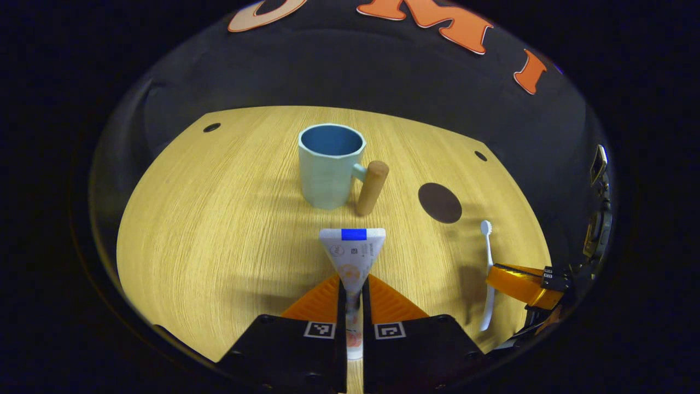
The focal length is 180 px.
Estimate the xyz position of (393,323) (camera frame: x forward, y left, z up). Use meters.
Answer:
(0.067, -0.023, -0.072)

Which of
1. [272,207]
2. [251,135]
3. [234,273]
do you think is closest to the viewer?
[234,273]

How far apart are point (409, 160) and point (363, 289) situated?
336 millimetres

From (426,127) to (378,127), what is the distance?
19.7cm

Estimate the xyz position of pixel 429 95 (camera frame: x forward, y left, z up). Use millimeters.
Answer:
(402, -244, 368)

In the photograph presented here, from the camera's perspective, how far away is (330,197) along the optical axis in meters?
0.23

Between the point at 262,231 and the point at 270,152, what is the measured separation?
7.74 inches

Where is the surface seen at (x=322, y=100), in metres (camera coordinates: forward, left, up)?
(0.439, 0.081, 0.343)

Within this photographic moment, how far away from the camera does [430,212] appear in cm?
28.1

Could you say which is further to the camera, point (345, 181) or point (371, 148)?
point (371, 148)

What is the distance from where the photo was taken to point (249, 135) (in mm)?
351

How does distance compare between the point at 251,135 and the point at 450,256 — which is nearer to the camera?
the point at 450,256

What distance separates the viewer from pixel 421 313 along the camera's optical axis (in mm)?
78

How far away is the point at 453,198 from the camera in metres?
0.31

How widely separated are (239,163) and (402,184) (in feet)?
1.06

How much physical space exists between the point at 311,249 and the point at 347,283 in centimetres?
10.6

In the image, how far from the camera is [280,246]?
20.8 cm

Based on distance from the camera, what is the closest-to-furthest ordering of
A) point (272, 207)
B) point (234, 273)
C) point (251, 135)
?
point (234, 273) < point (272, 207) < point (251, 135)

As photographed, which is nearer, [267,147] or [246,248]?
[246,248]

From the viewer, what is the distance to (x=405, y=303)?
92 millimetres

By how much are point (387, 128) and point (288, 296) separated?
19.10 inches

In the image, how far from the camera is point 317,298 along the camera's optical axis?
3.98 inches

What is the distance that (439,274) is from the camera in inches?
8.27
